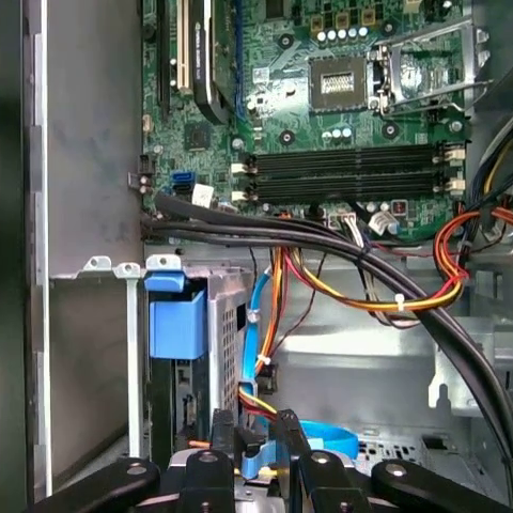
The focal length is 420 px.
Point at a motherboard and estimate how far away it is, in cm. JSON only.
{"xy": [311, 109], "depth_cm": 31.6}
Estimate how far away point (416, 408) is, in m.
0.315
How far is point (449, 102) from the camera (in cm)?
28.6
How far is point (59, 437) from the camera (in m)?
0.234
